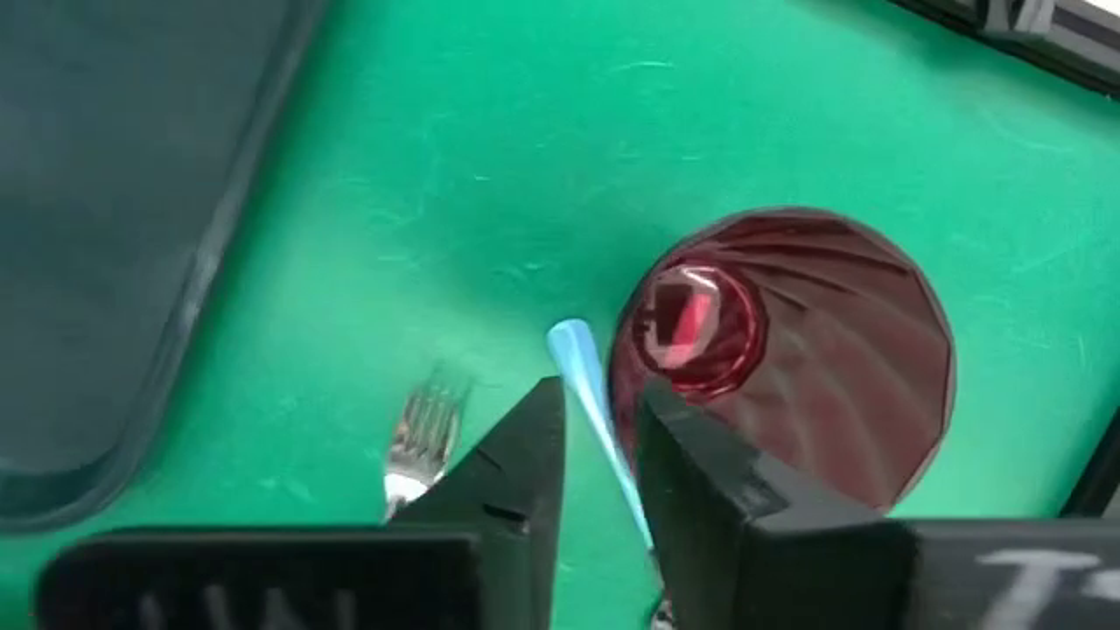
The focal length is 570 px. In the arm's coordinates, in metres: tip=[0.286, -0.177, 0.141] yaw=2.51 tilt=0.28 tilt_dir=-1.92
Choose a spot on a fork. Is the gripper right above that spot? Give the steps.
Fork: pixel (426, 436)
Where the gripper would land: (607, 327)
Gap right in the image ≈ -0.082 m
Gap up in the image ≈ -0.051 m
Image right, in the arm's axes = (cos(yaw), sin(yaw)) = (cos(2.51), sin(2.51)) = (-0.807, 0.590)
Image up, in the arm's axes = (-sin(yaw), cos(yaw)) = (-0.590, -0.807)
Move = gap right × image right + gap up × image up = -0.082 × (-0.807, 0.590) + (-0.051) × (-0.590, -0.807) = (0.096, -0.007) m
Target = tip + move = (0.286, -0.177) + (0.096, -0.007) = (0.382, -0.184) m
Length of the move = √(0.096² + (-0.007)²) = 0.096 m
Lined up (within 0.02 m)? 0.096 ≥ 0.02, so no
